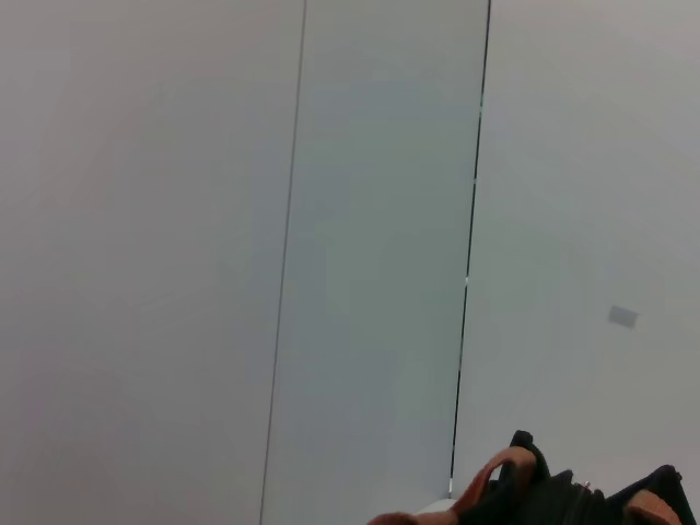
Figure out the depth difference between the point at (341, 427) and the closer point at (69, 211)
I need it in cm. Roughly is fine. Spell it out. twenty-six centimetres
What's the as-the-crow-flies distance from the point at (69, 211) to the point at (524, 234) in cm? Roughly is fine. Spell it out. fifty-nine centimetres
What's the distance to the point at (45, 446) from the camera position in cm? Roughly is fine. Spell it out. forty-four centimetres
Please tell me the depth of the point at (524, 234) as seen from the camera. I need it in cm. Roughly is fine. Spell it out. eighty-six centimetres
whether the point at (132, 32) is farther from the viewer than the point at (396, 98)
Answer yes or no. no
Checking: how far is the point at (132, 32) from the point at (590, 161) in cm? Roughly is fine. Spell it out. fifty-seven centimetres
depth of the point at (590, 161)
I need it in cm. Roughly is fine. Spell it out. eighty-two centimetres
